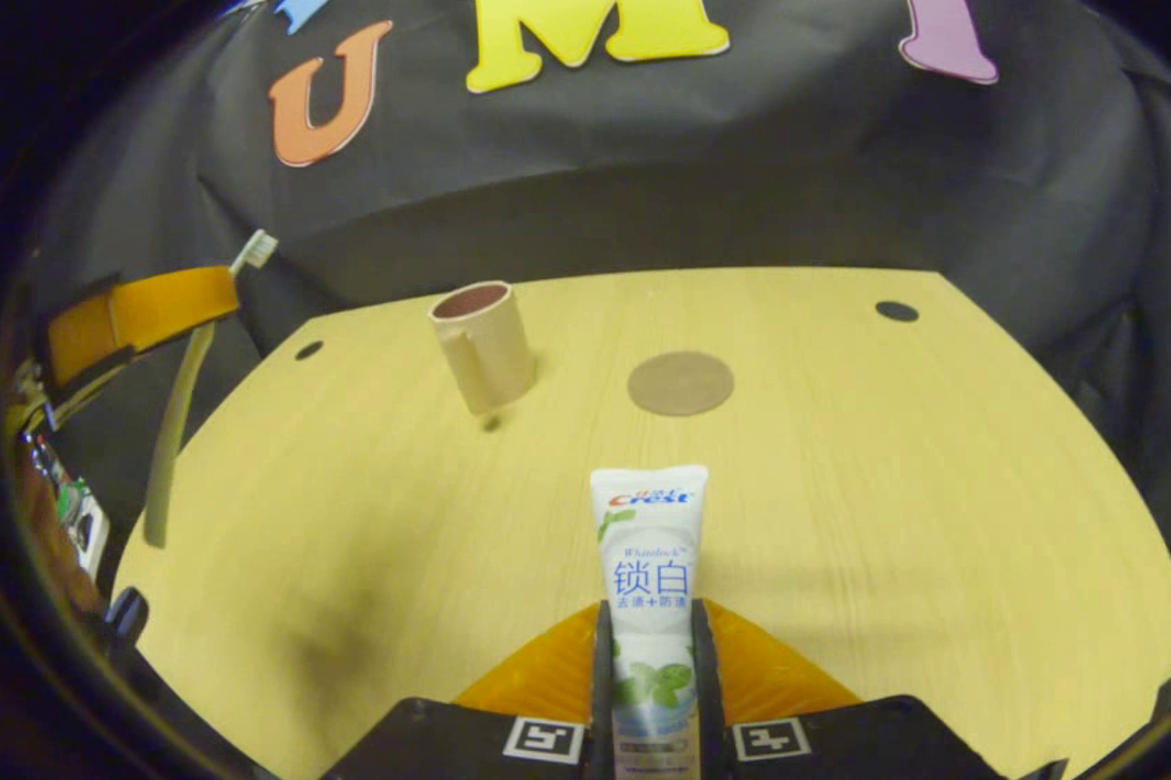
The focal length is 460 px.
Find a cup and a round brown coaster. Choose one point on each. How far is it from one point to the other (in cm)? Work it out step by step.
Cup: at (474, 316), depth ~ 34.1 cm
Round brown coaster: at (678, 385), depth ~ 40.9 cm
Gap across the image ~ 17.9 cm
Depth gap = 40.9 - 34.1 = 6.8 cm
Distance = sqrt(gap across the image**2 + depth gap**2) = sqrt(17.9**2 + 6.8**2) = 19.1 cm
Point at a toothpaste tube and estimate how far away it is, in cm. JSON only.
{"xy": [647, 499], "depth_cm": 16.4}
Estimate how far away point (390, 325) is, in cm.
59.6
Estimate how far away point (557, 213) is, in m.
0.56
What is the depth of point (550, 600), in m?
0.26
